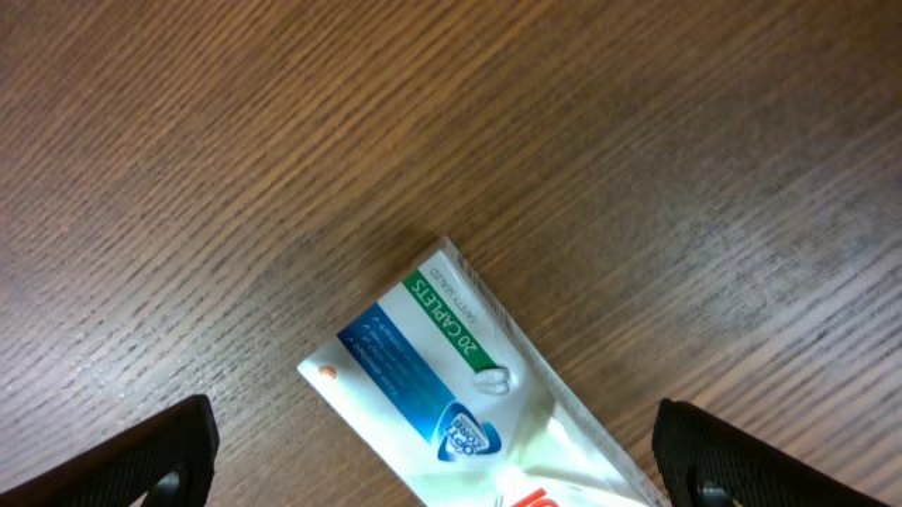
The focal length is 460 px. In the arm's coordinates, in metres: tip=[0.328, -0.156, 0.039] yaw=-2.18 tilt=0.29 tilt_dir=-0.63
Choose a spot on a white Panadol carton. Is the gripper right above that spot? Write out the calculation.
White Panadol carton: pixel (433, 375)
Spot straight below the gripper: (446, 378)
Offset right in the picture ≈ -0.004 m
Offset up in the picture ≈ 0.000 m
Picture right, in the arm's axes = (cos(yaw), sin(yaw)) = (cos(-2.18), sin(-2.18)) = (-0.572, -0.820)
Picture up, in the arm's axes = (-sin(yaw), cos(yaw)) = (0.820, -0.572)
Move = offset right * picture right + offset up * picture up = -0.004 * (-0.572, -0.820) + 0.000 * (0.820, -0.572) = (0.002, 0.003) m
Target = tip + move = (0.328, -0.156) + (0.002, 0.003) = (0.330, -0.153) m
Distance to move = sqrt(0.002^2 + 0.003^2) = 0.004 m
Lined up (within 0.02 m)? 0.004 < 0.02, so yes
